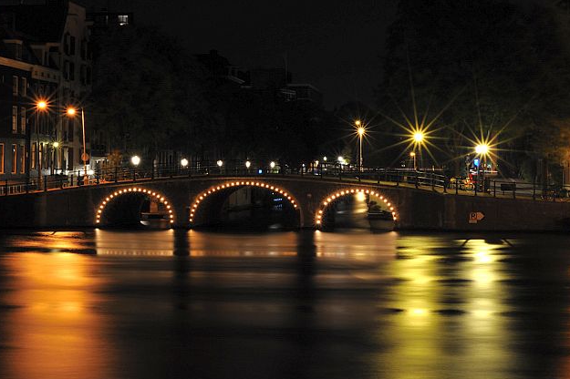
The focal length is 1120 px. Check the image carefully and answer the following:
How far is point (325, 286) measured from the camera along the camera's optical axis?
4052 cm

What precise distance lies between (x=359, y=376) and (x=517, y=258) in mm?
30630

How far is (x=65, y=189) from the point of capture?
77.8 metres

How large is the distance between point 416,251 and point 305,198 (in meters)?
23.4

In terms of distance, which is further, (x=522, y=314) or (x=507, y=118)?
(x=507, y=118)

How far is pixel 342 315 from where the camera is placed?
32.3m

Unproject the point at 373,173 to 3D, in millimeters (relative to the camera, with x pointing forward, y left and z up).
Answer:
(78057, -6189, 1117)

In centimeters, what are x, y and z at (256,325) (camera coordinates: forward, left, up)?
(3032, 76, -369)

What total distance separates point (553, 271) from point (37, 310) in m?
22.5

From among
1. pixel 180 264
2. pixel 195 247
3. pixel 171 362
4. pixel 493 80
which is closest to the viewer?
pixel 171 362

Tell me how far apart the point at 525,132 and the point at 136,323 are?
5339 centimetres

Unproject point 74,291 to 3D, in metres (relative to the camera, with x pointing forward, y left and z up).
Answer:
(38.05, 7.14, -3.48)

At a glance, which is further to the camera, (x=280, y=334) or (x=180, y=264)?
(x=180, y=264)

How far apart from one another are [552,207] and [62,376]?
52.3 metres

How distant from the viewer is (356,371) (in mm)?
23455

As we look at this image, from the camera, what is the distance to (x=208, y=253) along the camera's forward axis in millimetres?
56011

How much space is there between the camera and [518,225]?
7066cm

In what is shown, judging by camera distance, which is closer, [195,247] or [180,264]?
[180,264]

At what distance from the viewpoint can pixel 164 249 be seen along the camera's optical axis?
5879 centimetres

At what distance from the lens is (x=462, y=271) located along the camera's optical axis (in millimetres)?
45357

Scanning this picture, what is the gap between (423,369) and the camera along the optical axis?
926 inches

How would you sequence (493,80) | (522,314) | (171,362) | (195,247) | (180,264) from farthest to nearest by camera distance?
(493,80), (195,247), (180,264), (522,314), (171,362)

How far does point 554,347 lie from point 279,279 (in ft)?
58.9
